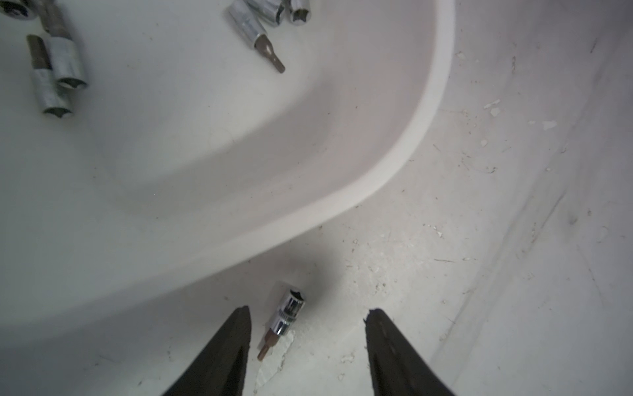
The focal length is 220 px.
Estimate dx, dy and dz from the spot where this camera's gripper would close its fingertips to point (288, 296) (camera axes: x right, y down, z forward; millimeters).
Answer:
(-12, -2, 19)

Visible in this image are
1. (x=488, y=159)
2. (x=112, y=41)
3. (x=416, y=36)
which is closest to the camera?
(x=416, y=36)

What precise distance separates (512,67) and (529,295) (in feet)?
0.424

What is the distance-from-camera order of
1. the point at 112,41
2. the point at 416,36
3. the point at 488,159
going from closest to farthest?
1. the point at 416,36
2. the point at 112,41
3. the point at 488,159

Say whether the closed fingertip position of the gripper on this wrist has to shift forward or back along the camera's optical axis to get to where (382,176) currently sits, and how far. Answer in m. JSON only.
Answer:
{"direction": "back", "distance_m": 0.038}

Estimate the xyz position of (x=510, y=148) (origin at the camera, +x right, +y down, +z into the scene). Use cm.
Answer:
(11.9, -2.6, 13.2)

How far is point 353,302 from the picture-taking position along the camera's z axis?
125 millimetres

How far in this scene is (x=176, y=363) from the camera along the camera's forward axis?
0.118 meters

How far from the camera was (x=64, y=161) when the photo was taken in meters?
0.106

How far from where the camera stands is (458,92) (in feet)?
0.422

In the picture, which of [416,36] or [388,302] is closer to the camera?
[416,36]

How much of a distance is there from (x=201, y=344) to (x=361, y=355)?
88 mm

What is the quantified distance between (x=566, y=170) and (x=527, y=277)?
0.066m

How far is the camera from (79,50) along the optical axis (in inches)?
4.20

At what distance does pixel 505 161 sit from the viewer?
13.2cm

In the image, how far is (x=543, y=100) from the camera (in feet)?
0.438

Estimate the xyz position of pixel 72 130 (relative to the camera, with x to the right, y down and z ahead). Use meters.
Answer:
(-0.115, -0.029, 0.106)

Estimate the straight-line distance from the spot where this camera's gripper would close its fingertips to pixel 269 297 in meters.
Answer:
0.035

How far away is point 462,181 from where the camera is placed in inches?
5.12

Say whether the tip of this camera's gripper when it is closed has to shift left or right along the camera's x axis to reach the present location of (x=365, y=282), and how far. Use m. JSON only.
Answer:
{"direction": "right", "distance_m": 0.031}

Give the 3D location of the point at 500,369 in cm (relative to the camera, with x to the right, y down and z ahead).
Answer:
(11.5, 9.9, 13.5)

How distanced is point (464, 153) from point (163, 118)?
165 millimetres

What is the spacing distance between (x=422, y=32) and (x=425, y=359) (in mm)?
153

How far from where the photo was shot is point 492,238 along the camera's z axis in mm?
133

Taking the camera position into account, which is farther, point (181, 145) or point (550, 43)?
point (550, 43)

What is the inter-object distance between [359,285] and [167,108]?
134 mm
